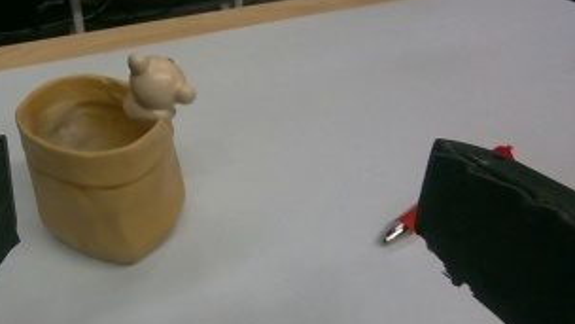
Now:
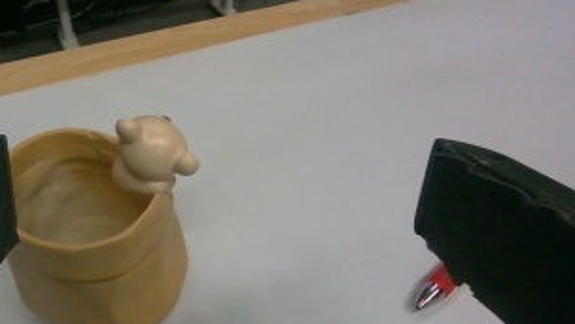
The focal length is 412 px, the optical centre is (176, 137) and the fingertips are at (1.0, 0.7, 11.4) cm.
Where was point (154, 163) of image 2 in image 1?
[158, 93]
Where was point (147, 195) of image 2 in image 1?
[151, 122]
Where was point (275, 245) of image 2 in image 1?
[264, 191]
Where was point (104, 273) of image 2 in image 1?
[114, 181]
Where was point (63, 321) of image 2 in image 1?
[75, 233]
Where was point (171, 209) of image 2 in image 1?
[171, 138]
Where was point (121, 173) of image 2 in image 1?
[131, 103]
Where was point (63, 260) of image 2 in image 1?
[79, 165]
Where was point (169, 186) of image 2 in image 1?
[170, 115]
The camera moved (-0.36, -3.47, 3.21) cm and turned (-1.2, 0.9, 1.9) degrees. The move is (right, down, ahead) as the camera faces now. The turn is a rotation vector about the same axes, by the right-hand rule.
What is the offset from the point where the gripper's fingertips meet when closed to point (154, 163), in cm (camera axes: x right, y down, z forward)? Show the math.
Match in image 1: (158, 93)
Lens distortion: small
Corrected for the turn = (158, 93) rotated by (1.2, -0.9, -1.9) degrees = (150, 85)
Parallax in y = 85 - 163 = -78 px
Pixels from centre = 85 - 137 = -52 px
Depth = (focal length × move down - pixels from centre × move ahead) / parallax = (412 × (-3.47) - (-52) × 3.21) / (-78) = (-1429.64 - (-166.92)) / (-78) = -1262.72 / (-78) = 16.2 cm
Right of the camera = (x - centre x) × depth / focal length = (154 - 176) × 16.2 / 412 = -0.9 cm
Down from the camera = (y - centre y) × depth / focal length = (163 - 137) × 16.2 / 412 = 1.0 cm
From the fingertips = (right, down, depth) - fingertips = (-0.9, 1.0, 16.2) - (1.0, 0.7, 11.4) = (-1.9, 0.3, 4.8) cm
If I closed now, would that point be between the fingertips? no
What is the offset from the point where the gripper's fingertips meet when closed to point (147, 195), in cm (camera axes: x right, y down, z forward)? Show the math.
Match in image 1: (151, 122)
Lens distortion: small
Corrected for the turn = (151, 122) rotated by (1.2, -0.9, -1.9) degrees = (144, 114)
Parallax in y = 114 - 195 = -81 px
Pixels from centre = 114 - 137 = -23 px
Depth = (focal length × move down - pixels from centre × move ahead) / parallax = (412 × (-3.47) - (-23) × 3.21) / (-81) = (-1429.64 - (-73.83)) / (-81) = -1355.81 / (-81) = 16.7 cm
Right of the camera = (x - centre x) × depth / focal length = (147 - 176) × 16.7 / 412 = -1.2 cm
Down from the camera = (y - centre y) × depth / focal length = (195 - 137) × 16.7 / 412 = 2.4 cm
From the fingertips = (right, down, depth) - fingertips = (-1.2, 2.4, 16.7) - (1.0, 0.7, 11.4) = (-2.2, 1.7, 5.3) cm
If I closed now, would that point be between the fingertips? no
